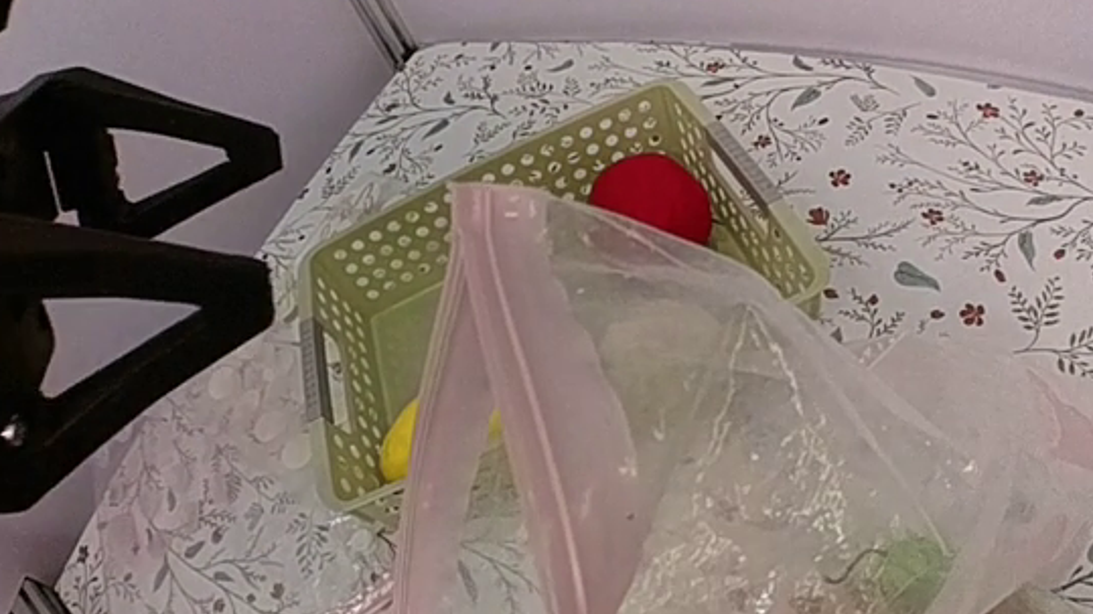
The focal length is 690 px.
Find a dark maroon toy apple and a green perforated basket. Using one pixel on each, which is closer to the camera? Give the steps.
Dark maroon toy apple: pixel (645, 189), depth ≈ 41.0 cm
Green perforated basket: pixel (372, 284), depth ≈ 50.2 cm
Comparison: 41.0 < 50.2
Closer to the camera: dark maroon toy apple
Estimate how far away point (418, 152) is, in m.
0.635
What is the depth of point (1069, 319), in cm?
34.4
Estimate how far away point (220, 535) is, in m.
0.462
